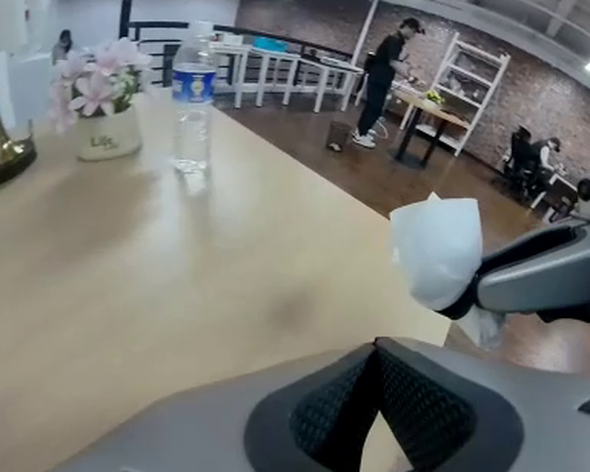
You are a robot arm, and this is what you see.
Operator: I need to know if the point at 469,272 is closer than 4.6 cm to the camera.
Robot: no
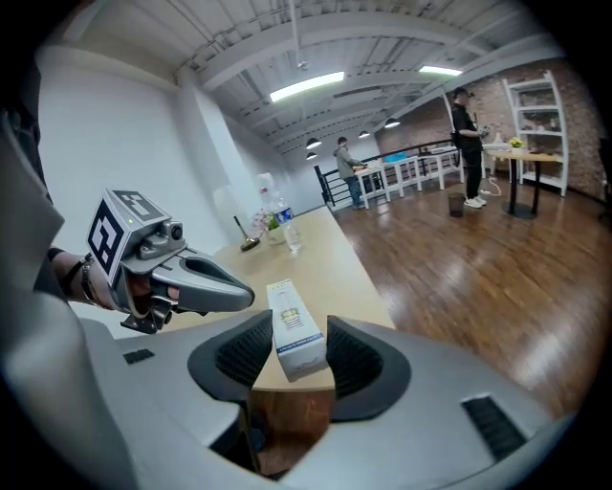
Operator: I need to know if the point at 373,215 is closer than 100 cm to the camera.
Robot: no
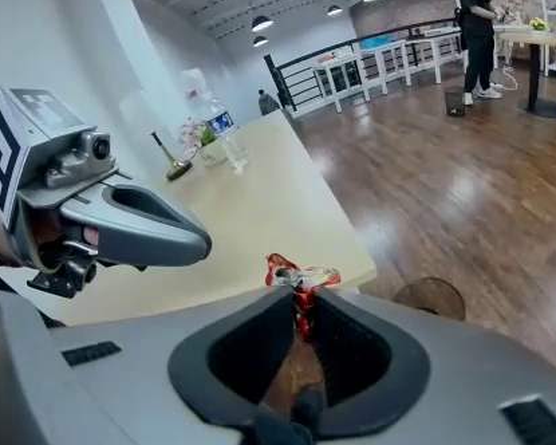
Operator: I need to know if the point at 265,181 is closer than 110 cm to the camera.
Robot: yes
